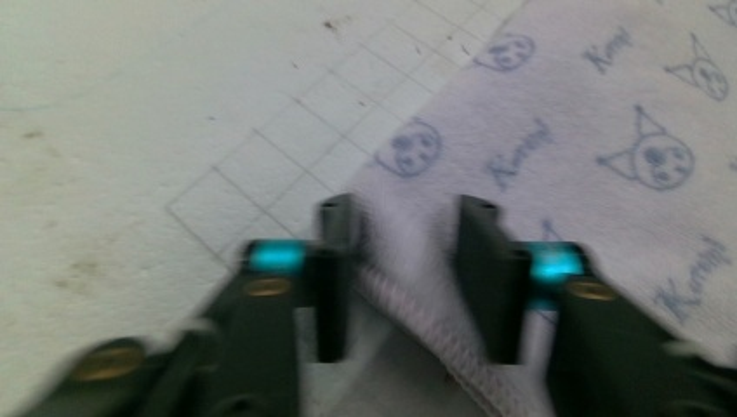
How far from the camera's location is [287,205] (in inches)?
4.83

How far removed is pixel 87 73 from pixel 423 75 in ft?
0.413

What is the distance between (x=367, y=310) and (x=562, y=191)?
2.99 inches

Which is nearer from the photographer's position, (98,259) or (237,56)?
(98,259)

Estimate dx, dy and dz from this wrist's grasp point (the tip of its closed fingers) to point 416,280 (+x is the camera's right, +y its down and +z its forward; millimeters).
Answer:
(2, 11, -19)

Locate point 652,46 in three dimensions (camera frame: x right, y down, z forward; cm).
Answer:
(12.7, -7.3, 16.7)

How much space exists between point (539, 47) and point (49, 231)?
0.629 ft

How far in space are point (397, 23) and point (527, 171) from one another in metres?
0.087

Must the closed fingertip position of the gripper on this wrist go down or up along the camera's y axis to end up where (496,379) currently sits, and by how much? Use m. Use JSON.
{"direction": "down", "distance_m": 0.032}

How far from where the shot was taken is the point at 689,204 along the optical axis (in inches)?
4.93

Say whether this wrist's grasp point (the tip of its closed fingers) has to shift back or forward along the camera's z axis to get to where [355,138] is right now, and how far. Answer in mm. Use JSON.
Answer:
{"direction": "forward", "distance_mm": 23}

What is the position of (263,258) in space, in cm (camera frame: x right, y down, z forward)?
(-2.2, 1.0, 7.8)

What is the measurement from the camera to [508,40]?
16.2 centimetres

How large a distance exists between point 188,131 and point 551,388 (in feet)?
0.425

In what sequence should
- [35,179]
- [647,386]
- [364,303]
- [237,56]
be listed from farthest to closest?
[237,56]
[35,179]
[364,303]
[647,386]

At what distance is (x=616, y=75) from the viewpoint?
157 millimetres

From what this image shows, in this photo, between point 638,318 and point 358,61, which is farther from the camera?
point 358,61

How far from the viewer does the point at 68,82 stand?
0.135 metres

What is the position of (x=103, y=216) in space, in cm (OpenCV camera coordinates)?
(-8.2, 0.2, 11.5)

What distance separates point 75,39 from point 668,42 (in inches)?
9.83

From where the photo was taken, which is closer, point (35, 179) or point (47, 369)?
point (47, 369)

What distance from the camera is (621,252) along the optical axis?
0.364 ft

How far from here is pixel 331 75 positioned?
0.147 meters

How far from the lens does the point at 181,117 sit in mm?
133

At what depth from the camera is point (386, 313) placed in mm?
94

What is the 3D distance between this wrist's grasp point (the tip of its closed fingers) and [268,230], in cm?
4.1

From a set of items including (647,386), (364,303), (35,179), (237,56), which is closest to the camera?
(647,386)
